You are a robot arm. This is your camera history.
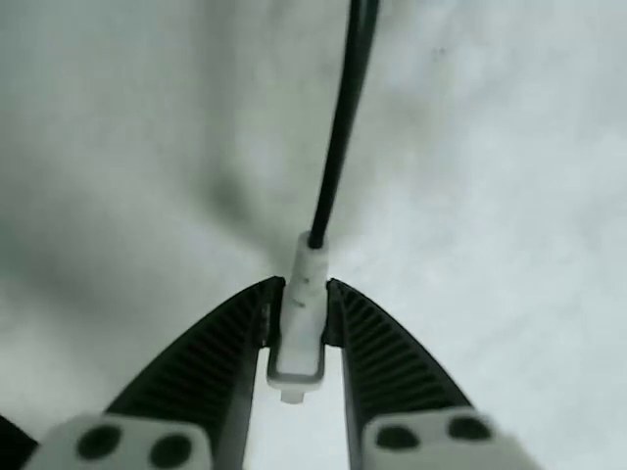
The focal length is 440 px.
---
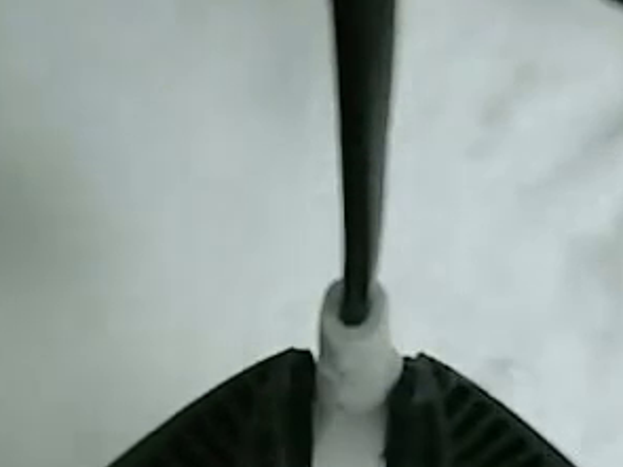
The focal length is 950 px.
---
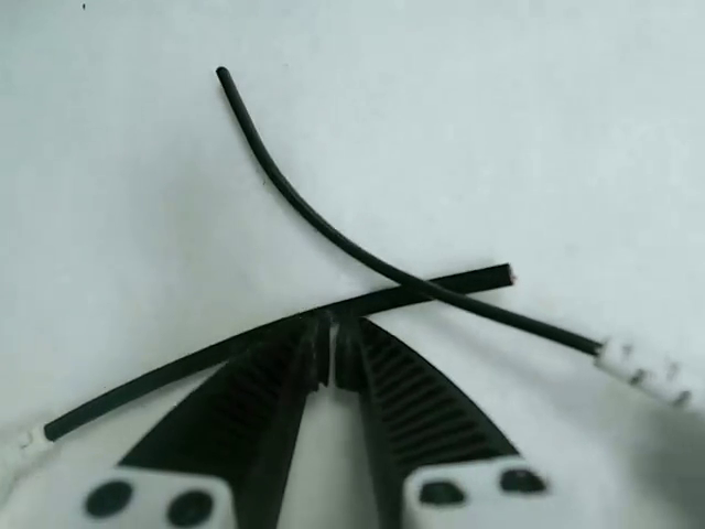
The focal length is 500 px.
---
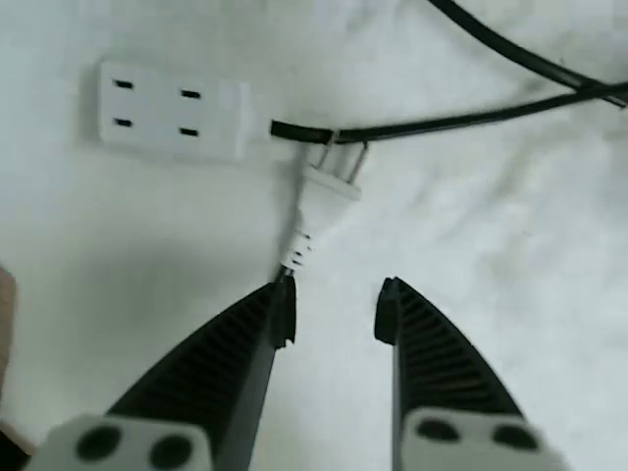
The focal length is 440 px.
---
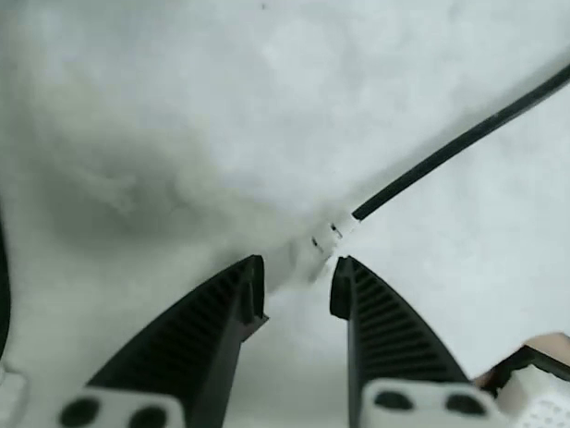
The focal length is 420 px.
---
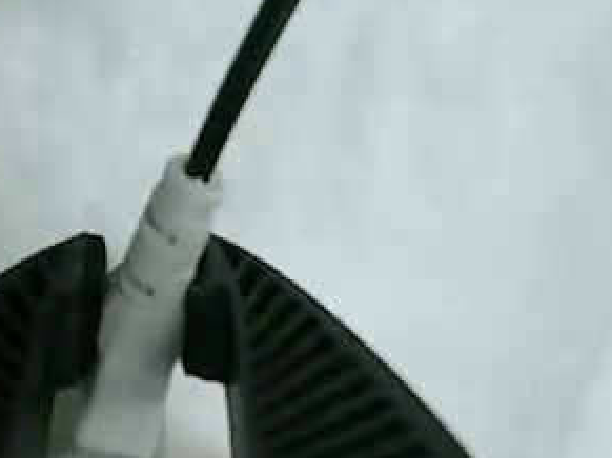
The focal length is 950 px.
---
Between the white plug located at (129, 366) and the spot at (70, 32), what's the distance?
2.8 inches

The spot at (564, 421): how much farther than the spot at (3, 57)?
2.6 inches

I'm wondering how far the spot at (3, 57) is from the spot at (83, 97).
0.7 inches

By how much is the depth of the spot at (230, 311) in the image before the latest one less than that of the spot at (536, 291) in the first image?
1.1 inches

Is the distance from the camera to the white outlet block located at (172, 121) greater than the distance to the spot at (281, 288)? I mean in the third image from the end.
yes

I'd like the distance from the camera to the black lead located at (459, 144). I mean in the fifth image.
4.9 inches

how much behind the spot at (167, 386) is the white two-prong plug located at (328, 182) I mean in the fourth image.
3.1 inches

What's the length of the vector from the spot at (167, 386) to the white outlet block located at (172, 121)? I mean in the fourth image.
4.2 inches

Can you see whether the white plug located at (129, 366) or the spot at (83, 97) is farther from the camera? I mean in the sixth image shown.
the spot at (83, 97)

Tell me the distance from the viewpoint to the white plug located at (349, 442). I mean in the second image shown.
5.1 inches

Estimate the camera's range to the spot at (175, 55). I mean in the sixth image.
6.8 inches

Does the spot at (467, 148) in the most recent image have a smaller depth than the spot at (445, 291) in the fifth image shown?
no

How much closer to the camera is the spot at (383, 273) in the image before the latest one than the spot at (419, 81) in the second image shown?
1.7 inches

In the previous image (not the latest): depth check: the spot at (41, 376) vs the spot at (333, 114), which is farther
the spot at (41, 376)

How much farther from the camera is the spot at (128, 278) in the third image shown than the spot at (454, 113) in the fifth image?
1.1 inches

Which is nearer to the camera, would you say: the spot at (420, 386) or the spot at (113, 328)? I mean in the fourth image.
the spot at (420, 386)

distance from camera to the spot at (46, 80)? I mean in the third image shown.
6.9 inches

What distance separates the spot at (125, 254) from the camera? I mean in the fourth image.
6.8 inches

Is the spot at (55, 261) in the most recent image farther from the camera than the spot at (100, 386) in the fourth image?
no

